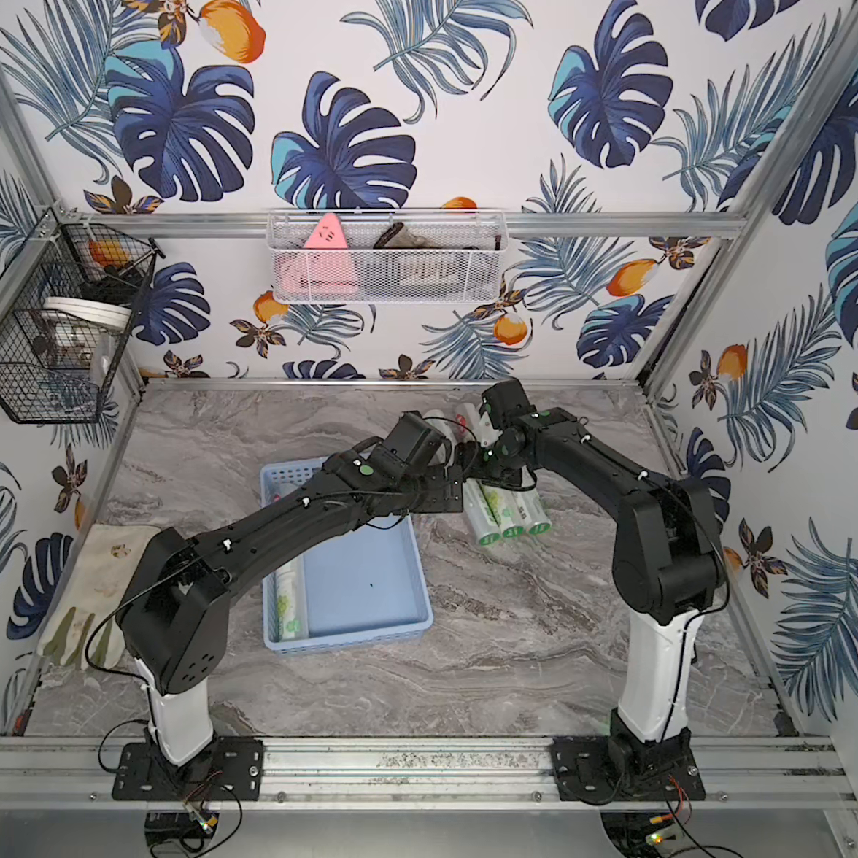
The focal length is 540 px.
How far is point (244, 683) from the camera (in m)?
0.841
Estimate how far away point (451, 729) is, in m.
0.799
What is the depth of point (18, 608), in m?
0.873
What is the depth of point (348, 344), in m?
1.222
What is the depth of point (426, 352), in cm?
122.6
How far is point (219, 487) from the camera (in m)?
1.069
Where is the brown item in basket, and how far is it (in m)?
(397, 237), 0.923 m
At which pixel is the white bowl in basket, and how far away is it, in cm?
(86, 316), 80.2 cm
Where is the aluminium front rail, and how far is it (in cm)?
(303, 771), 77.1 cm
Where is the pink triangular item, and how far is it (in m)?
(320, 270), 0.887 m
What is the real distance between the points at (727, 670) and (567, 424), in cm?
49.9
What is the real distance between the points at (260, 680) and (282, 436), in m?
0.488
